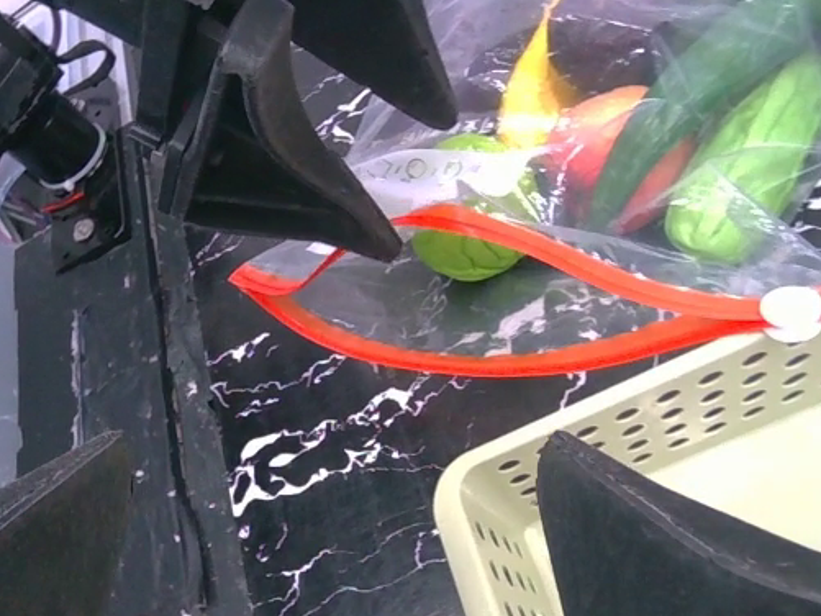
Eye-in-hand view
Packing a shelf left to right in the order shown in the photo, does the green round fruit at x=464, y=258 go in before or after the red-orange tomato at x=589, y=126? before
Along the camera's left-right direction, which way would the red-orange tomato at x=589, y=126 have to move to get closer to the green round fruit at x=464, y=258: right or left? left
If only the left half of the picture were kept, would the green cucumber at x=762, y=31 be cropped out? yes
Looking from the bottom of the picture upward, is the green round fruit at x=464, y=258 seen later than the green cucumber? no
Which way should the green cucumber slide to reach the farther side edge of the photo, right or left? left
